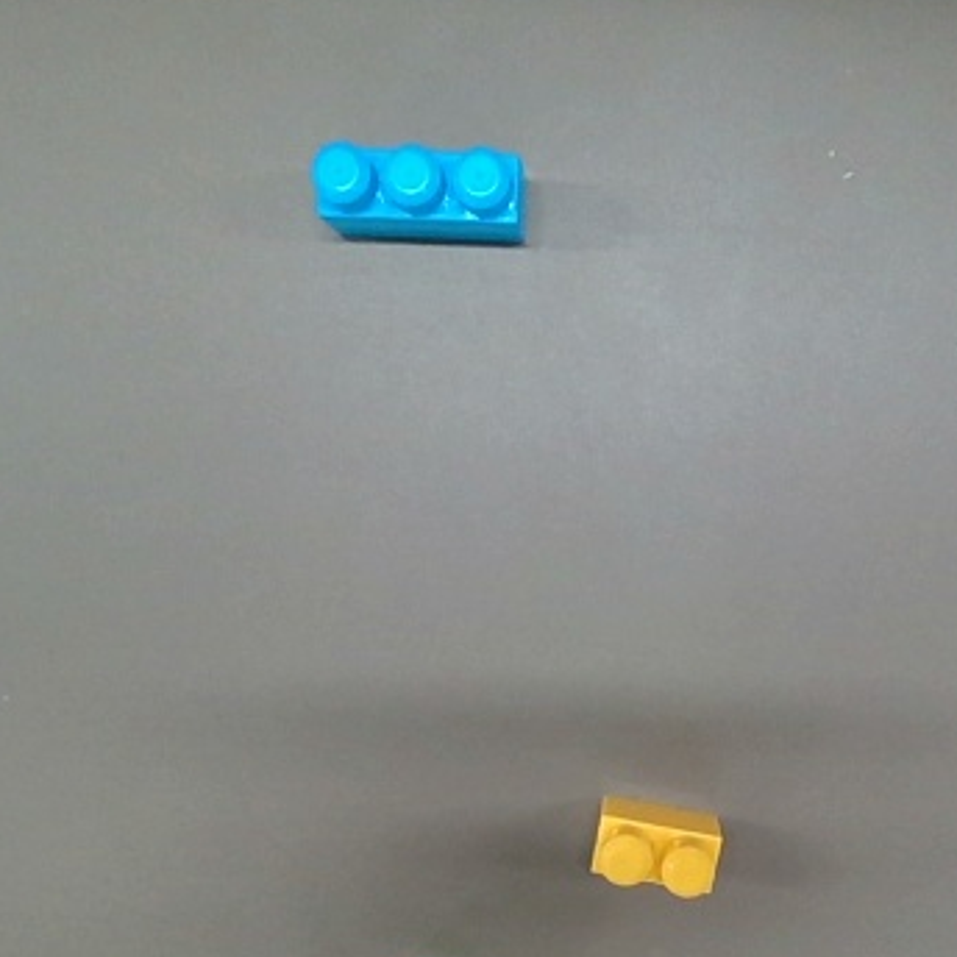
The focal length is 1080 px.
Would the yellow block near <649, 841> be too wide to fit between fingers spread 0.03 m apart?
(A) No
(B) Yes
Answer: (B) Yes
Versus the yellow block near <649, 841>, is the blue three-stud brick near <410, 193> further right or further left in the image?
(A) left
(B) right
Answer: (A) left
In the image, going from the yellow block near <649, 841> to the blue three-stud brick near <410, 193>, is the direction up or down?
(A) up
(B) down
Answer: (A) up
